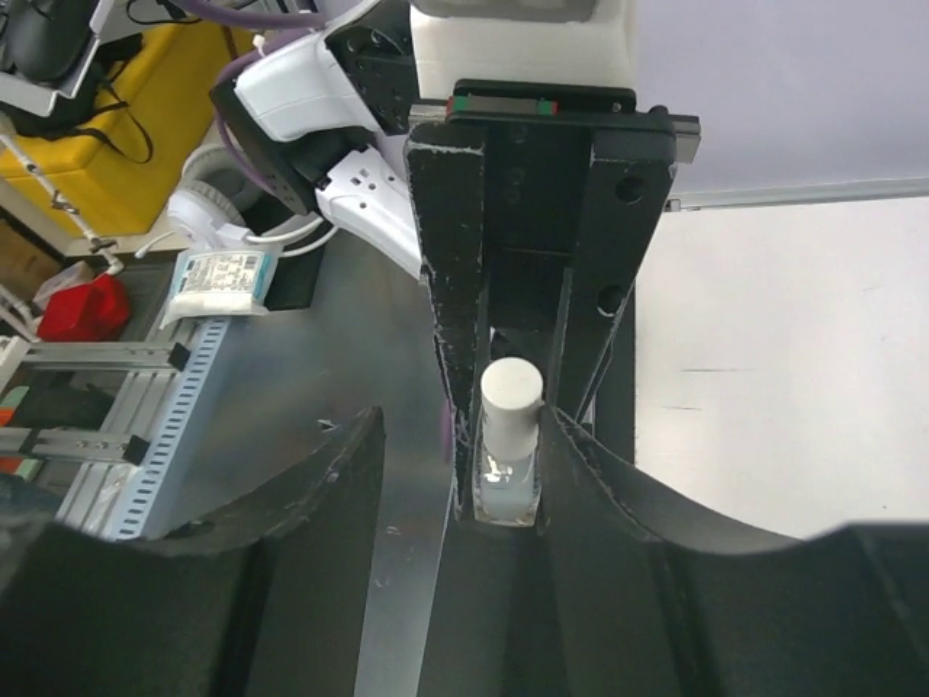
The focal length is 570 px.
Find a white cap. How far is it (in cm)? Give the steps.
Pixel: (511, 381)
Endpoints: (484, 409), (537, 409)
Size in pixels = 537 - 484 = 53 px
Actual size ≈ 1.4 cm
Depth = focal length × actual size / size in pixels = 570 × 1.4 / 53 = 15.1 cm
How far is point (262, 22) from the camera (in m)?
0.368
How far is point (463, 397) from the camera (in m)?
0.181
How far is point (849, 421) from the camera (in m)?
0.480
